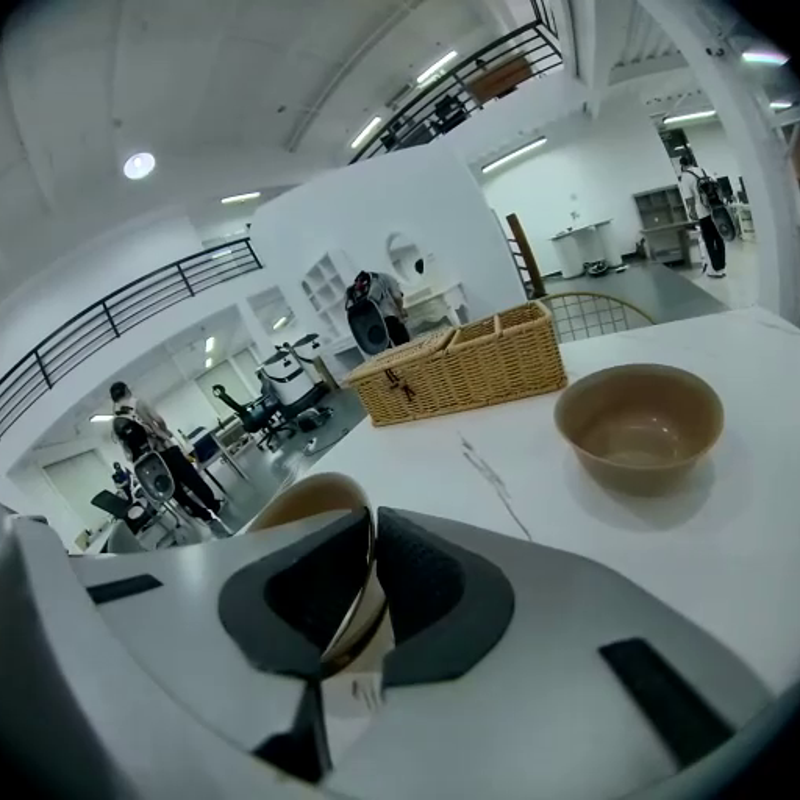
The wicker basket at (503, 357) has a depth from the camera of 26.3 cm.
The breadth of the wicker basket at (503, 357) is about 11.5 cm.
